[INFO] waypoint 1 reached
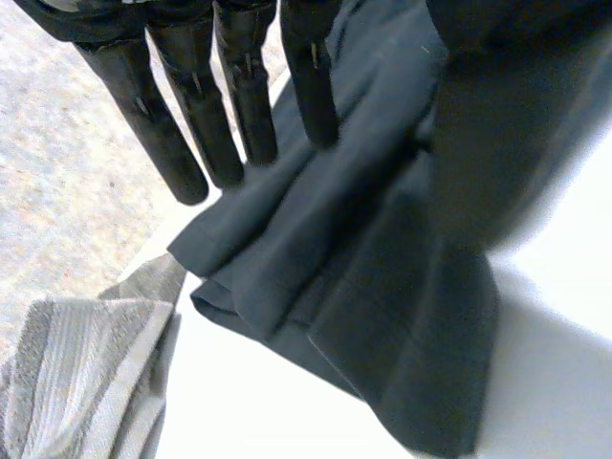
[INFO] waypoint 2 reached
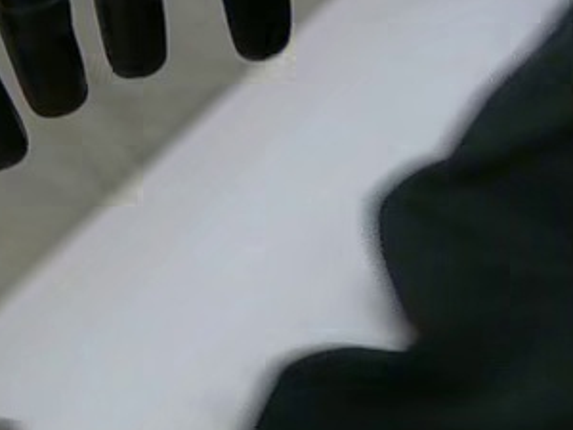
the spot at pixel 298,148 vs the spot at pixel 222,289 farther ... the spot at pixel 298,148
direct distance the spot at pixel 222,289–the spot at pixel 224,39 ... 0.365 metres
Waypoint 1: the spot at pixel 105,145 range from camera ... 0.571 metres
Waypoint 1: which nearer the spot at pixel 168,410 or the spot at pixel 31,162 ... the spot at pixel 168,410
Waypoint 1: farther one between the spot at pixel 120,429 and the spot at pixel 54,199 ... the spot at pixel 54,199
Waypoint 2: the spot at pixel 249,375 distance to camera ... 0.375 metres
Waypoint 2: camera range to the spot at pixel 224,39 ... 0.746 metres
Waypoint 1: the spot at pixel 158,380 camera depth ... 0.300 metres
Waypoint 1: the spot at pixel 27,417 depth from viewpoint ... 0.281 metres
